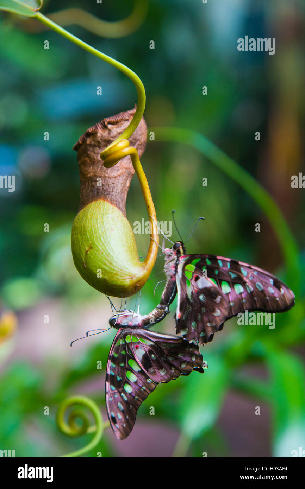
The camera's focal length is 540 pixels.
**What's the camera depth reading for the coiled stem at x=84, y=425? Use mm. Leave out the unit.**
243

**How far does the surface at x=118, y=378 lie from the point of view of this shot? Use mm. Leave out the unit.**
207

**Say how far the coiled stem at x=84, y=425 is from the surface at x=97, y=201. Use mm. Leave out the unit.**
110

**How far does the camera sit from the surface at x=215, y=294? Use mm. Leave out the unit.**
205

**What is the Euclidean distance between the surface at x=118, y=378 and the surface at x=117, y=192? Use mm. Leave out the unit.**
71

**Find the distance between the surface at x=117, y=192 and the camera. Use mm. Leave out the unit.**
194

